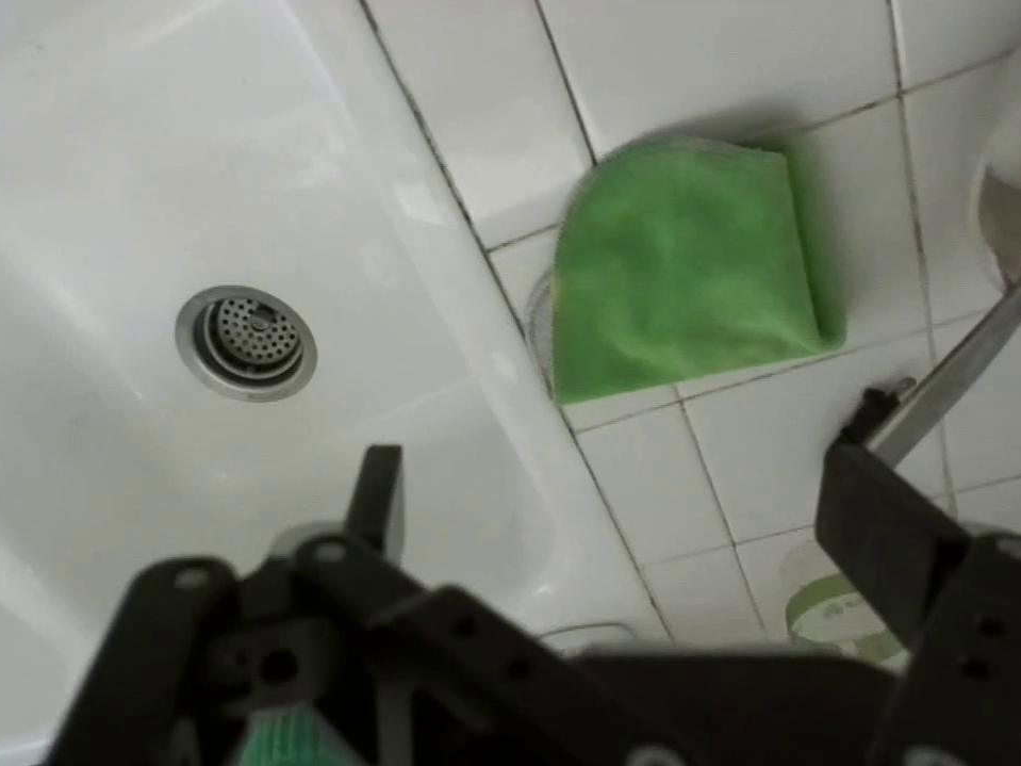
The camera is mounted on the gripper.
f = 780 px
**Question:** Grasp planning: width of the green cloth at column 690, row 272 (centimetres)?
**Answer:** Approximately 11.0cm.

**Question:** What's the straight distance from the sink at column 424, row 212 over to the counter at column 476, row 118 (centimetres)?
**Answer:** Approximately 4.4cm.

